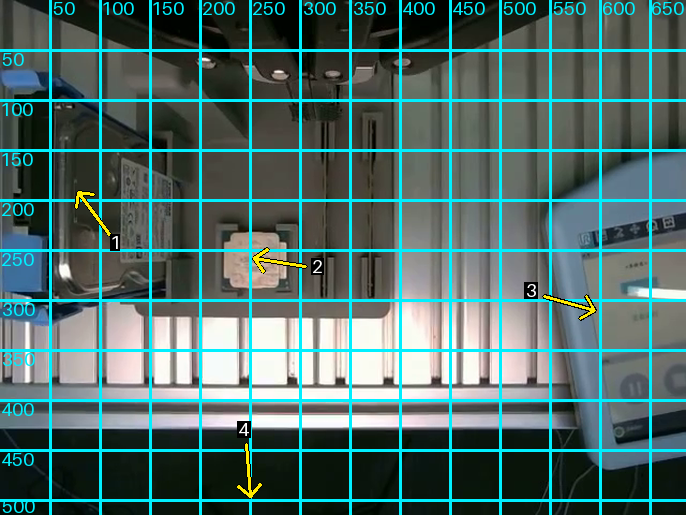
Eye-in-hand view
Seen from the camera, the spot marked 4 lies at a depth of 1157 millimetres.
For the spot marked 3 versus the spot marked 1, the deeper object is the spot marked 3.
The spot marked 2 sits 327 millimetres from the camera.
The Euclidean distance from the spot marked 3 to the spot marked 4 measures 1143 millimetres.
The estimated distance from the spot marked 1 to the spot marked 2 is 140 millimetres.
